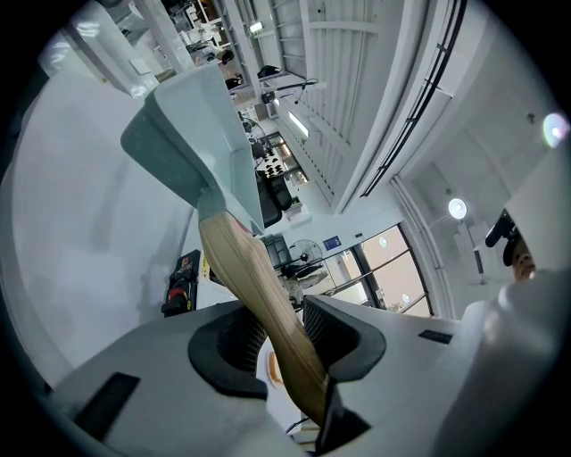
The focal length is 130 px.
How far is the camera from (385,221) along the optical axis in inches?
144.70

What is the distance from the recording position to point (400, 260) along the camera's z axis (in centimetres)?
345.0

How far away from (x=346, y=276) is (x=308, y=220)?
197.8 centimetres

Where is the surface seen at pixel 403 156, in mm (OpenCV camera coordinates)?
(3143, -1902, 2665)

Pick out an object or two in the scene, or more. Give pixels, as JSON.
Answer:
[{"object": "pan", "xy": [201, 135]}, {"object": "handle", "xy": [254, 295]}]

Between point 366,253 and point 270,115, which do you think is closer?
point 366,253

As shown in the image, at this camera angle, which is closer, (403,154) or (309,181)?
(403,154)

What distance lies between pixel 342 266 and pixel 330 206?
5.941 ft

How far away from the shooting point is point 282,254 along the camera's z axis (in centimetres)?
355.9

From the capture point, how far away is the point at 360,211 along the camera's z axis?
3.828 m

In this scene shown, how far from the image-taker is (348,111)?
1743mm

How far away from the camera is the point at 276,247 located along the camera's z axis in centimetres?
365.3

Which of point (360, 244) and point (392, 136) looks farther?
point (360, 244)

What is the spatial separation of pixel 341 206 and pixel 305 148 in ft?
8.772

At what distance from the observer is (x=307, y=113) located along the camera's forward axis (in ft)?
9.073

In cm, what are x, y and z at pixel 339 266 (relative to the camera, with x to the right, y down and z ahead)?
(154.1, 112.4, 366.2)

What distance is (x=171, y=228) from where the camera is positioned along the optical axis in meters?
0.248

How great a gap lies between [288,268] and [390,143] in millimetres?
3293
